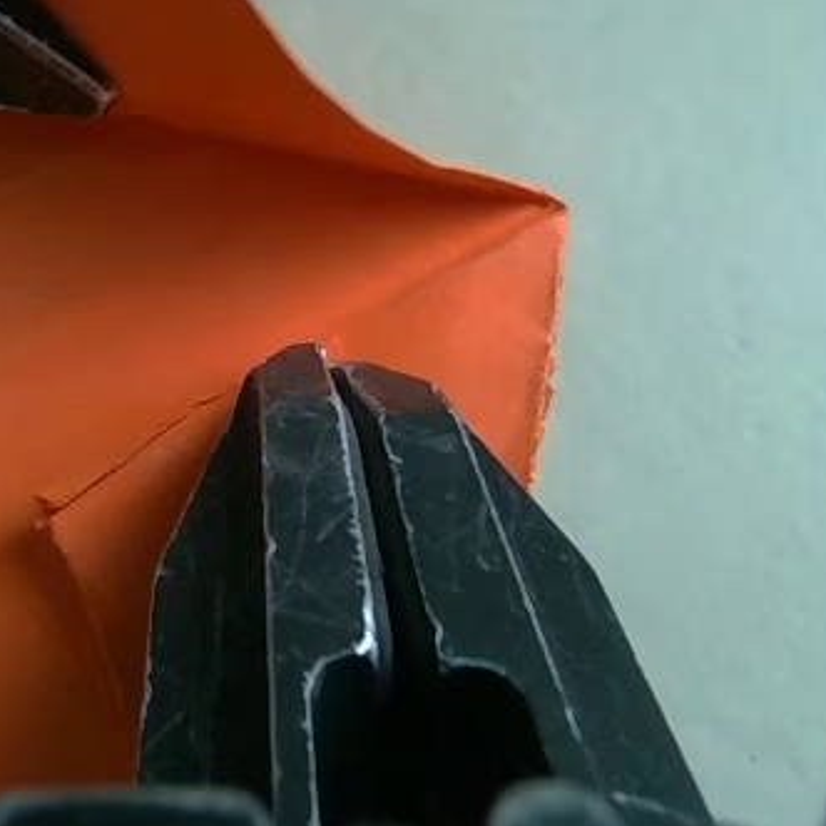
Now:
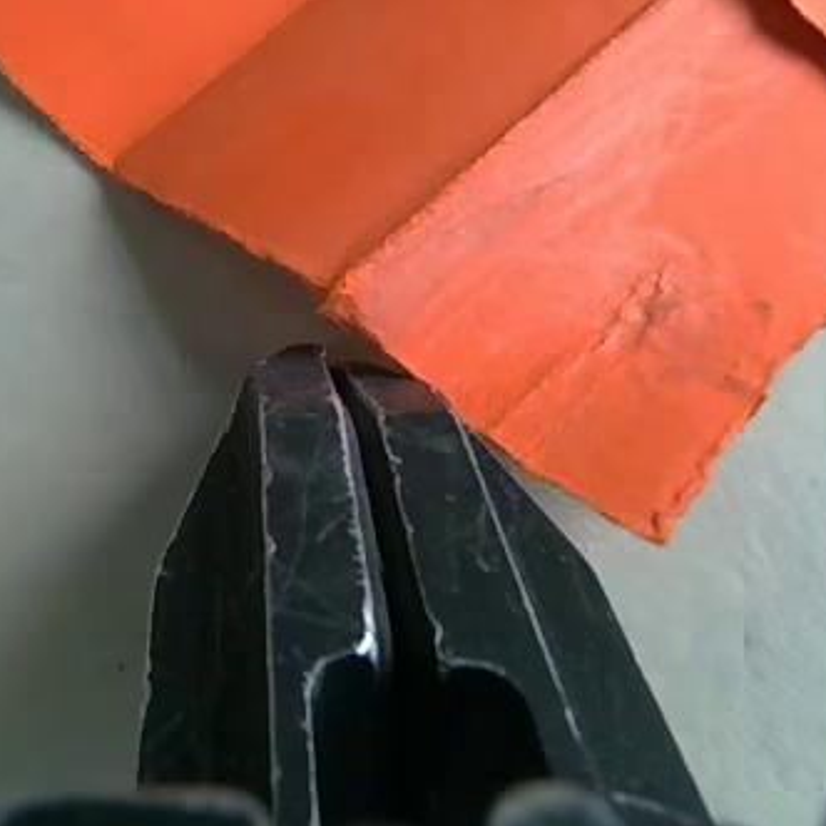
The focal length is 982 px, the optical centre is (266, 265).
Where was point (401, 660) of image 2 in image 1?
on the gripper
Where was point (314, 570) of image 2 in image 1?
on the gripper
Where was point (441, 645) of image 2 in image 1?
on the gripper
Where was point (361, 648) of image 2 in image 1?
on the gripper
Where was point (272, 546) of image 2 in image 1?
on the gripper
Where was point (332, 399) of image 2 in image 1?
on the gripper
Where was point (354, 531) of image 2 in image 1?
on the gripper
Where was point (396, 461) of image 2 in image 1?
on the gripper
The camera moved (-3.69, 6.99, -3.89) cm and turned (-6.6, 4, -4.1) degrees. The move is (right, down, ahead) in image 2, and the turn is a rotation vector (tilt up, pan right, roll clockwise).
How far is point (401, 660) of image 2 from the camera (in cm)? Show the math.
Match in image 1: it moves with the camera, so can't triangulate
Depth by eye ≈ 6.1 cm
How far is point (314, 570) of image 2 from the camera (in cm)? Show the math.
Match in image 1: it moves with the camera, so can't triangulate
Depth by eye ≈ 6.3 cm
